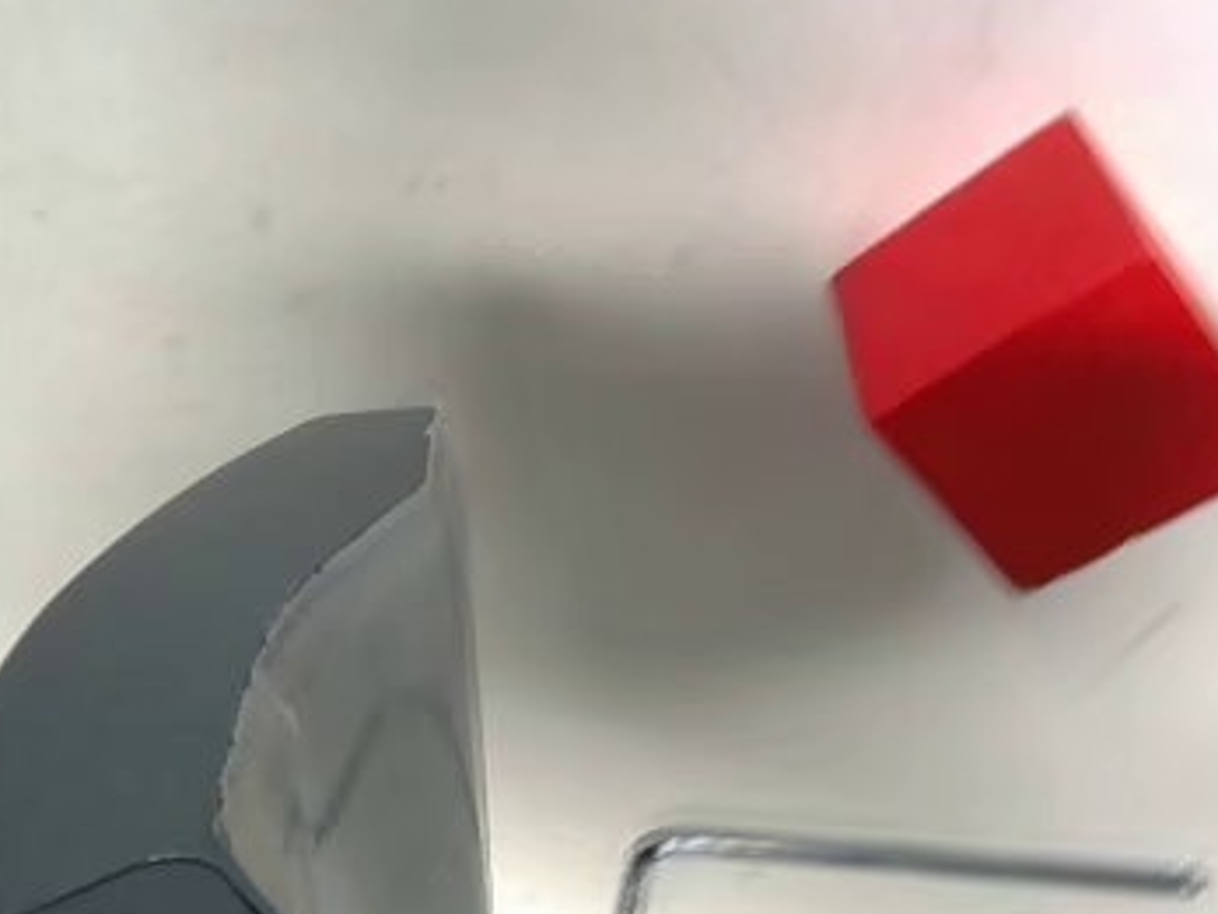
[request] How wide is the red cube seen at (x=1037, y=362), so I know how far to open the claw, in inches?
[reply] 1.5 inches
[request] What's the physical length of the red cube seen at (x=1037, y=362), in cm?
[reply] 5.4 centimetres
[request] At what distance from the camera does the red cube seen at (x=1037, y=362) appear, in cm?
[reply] 16.8 centimetres
